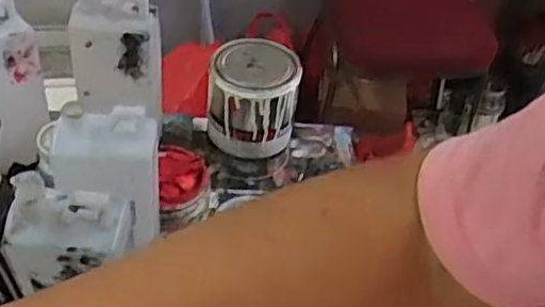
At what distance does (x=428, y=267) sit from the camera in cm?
32.2

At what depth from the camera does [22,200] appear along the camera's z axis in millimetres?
537

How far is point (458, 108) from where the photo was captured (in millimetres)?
2376

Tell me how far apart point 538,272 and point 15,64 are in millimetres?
615

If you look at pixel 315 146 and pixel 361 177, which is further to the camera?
pixel 315 146

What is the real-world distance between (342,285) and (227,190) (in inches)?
22.44

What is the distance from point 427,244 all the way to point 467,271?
0.021m

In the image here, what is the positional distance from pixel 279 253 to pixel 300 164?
61.9 centimetres

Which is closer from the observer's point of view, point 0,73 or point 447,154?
point 447,154

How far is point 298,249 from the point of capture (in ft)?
1.027

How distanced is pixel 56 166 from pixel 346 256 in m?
0.387

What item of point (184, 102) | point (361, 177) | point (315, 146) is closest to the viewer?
point (361, 177)

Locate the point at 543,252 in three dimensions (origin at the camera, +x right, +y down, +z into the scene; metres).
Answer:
(0.111, 0.041, 0.295)

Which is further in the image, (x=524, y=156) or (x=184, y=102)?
(x=184, y=102)

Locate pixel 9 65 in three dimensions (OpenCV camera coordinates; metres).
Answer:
(-0.289, -0.097, 0.744)

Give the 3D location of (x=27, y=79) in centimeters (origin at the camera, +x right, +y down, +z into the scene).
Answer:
(-27.7, -8.4, 76.8)

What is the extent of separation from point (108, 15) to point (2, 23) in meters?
0.116

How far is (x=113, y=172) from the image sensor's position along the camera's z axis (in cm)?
62.6

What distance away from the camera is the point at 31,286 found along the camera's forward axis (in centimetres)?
57.9

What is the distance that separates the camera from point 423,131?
7.301 feet

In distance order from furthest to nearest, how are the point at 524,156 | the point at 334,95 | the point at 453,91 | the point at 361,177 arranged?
the point at 453,91
the point at 334,95
the point at 361,177
the point at 524,156

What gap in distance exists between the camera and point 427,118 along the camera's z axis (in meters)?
2.265

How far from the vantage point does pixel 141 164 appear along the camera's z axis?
628 mm
